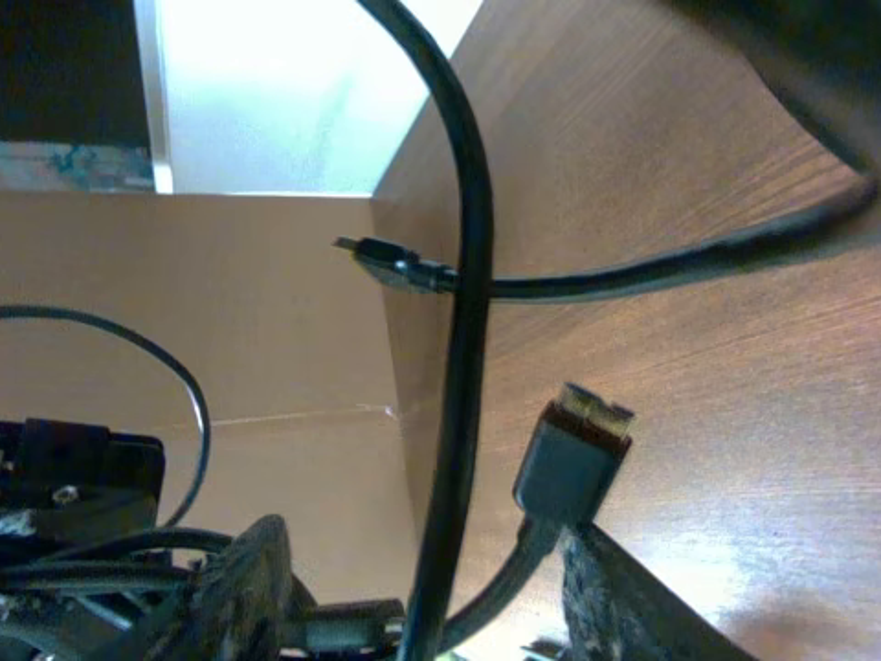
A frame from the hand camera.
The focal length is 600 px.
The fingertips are 31.7 cm off the table.
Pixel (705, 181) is 0.0 cm above the table.
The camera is 35.2 cm above the table.
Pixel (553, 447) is 29.5 cm above the table.
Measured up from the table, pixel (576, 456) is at 29.2 cm.
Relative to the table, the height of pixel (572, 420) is 29.2 cm.
